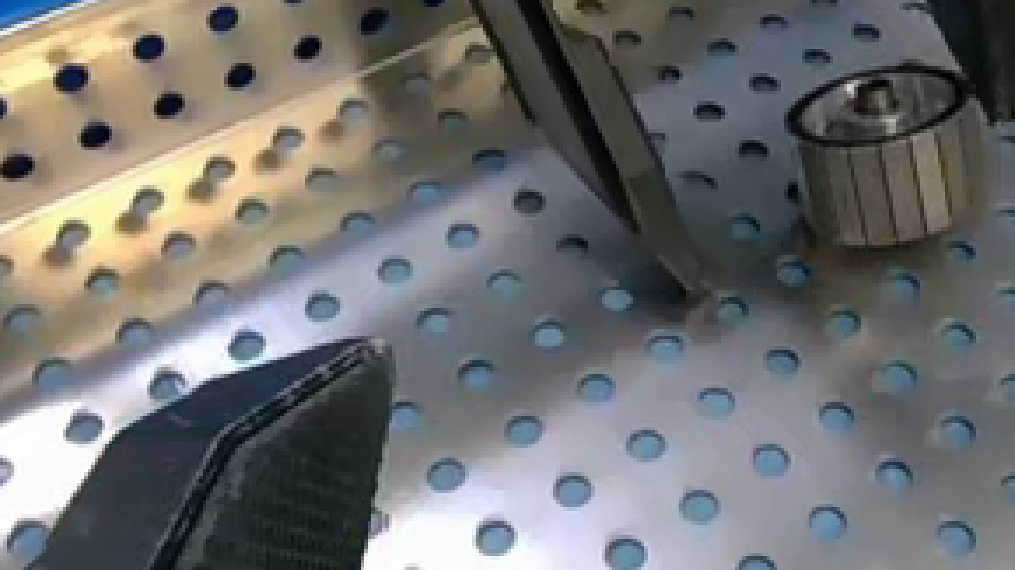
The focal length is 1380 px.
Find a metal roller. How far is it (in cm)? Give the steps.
Pixel: (887, 138)
Endpoints: (804, 172), (983, 140)
Apparent span = sqrt((983 - 804)**2 + (172 - 140)**2) = 182 px
Actual span ~ 3.3 cm
Depth = focal length * actual span / apparent span = 1380 * 3.3 / 182 = 25.0 cm
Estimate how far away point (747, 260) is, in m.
0.255
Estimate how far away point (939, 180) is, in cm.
24.7
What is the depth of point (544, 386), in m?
0.233
